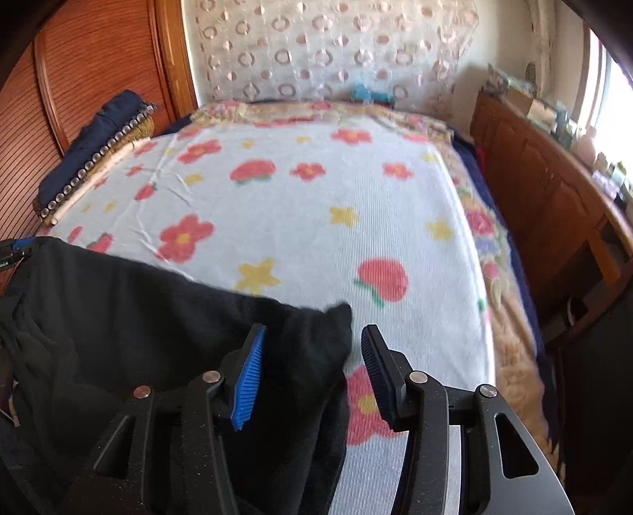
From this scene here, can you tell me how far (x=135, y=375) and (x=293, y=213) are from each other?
0.503 feet

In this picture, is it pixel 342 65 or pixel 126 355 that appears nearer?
pixel 126 355

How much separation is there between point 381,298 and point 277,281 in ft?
0.205

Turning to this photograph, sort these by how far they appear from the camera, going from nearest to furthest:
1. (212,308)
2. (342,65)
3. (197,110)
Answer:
(212,308)
(197,110)
(342,65)

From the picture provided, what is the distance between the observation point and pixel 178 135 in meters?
0.316

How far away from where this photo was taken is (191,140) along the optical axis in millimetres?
291

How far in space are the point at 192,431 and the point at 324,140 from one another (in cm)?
28.8

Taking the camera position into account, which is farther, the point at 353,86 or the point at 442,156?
the point at 353,86

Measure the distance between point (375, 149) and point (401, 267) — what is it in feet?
0.551

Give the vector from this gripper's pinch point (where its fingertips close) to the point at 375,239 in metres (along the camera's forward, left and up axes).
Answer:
(0.037, -0.042, 0.059)

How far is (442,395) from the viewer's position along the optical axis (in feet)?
0.209

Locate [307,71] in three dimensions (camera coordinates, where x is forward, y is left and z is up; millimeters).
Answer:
(1406, 50, 1504)

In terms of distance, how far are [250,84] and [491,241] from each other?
6.600 ft

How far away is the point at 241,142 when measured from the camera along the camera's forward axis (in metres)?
0.264

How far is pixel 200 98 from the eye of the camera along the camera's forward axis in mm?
1628

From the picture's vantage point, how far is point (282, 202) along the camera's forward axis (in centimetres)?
19.0

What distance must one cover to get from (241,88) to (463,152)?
175.8cm

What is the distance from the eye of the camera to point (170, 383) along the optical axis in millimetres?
104

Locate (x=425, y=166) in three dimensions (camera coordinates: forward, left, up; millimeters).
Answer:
(236, -124, 116)

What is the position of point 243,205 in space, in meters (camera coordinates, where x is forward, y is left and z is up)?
(0.188, 0.056, 0.053)

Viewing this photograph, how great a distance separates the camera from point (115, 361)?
10.2cm

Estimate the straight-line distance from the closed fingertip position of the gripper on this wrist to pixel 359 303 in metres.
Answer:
0.032

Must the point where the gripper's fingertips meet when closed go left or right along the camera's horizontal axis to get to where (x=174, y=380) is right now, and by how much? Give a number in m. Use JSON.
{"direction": "left", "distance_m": 0.074}

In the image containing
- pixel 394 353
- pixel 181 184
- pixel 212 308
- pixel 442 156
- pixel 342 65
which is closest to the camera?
pixel 394 353

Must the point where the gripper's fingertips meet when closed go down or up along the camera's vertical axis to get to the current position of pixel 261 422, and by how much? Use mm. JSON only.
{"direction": "down", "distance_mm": 33}

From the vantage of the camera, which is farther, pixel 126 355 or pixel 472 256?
pixel 472 256

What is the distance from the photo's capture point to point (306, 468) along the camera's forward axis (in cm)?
8.2
